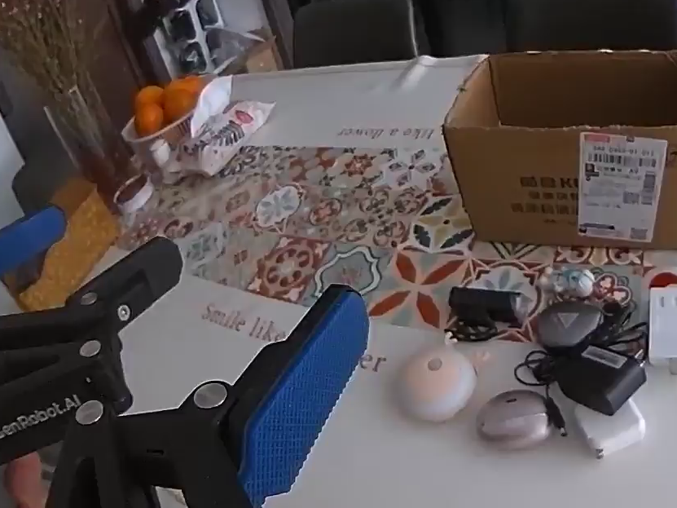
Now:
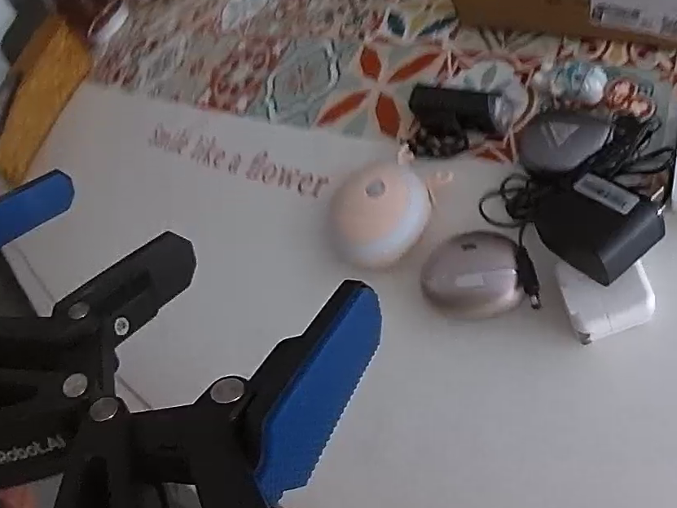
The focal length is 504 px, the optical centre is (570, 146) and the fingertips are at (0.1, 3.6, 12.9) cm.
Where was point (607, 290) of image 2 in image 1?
[612, 419]
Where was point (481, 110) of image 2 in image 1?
[505, 306]
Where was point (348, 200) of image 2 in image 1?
[411, 374]
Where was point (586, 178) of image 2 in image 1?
[589, 348]
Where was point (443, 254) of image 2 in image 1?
[491, 407]
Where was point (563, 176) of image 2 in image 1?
[571, 349]
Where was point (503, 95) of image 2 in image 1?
[520, 294]
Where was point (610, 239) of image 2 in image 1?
[610, 384]
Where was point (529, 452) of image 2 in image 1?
out of view
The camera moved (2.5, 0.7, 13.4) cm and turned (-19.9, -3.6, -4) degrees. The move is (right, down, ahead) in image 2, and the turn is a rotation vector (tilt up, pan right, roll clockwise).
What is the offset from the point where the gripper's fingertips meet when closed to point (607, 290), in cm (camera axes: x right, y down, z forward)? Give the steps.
Match in image 1: (612, 419)
Lens distortion: too large to triangulate
Depth by eye ≈ 24.6 cm
Right of the camera ≈ 1.9 cm
Down from the camera ≈ 7.2 cm
From the fingertips = (right, down, depth) − fingertips = (1.9, 7.2, 24.6) − (0.1, 3.6, 12.9) = (1.8, 3.6, 11.7) cm
Between the fingers? no
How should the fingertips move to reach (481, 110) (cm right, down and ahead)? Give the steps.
Match in image 1: (505, 306)
Lens distortion: small
With the camera's turn undone = (505, 306) rotated by (19.9, 3.6, 4) degrees = (535, 122)
Disparity in x = 535 − 481 = 54 px
Pixels from centre = 535 − 570 = -35 px
Depth = (focal length × move right − pixels from centre × move ahead) / disparity = (504 × 2.5 − (-35) × 13.4) / 54 = (1260 − (-469)) / 54 = 1729 / 54 = 32.0 cm
Right of the camera = (x − centre x) × depth / focal length = (481 − 570) × 32.0 / 504 = -5.7 cm
Down from the camera = (y − centre y) × depth / focal length = (110 − 146) × 32.0 / 504 = -2.3 cm
From the fingertips = (right, down, depth) − fingertips = (-5.7, -2.3, 32.0) − (0.1, 3.6, 12.9) = (-5.8, -5.9, 19.1) cm
Between the fingers? no
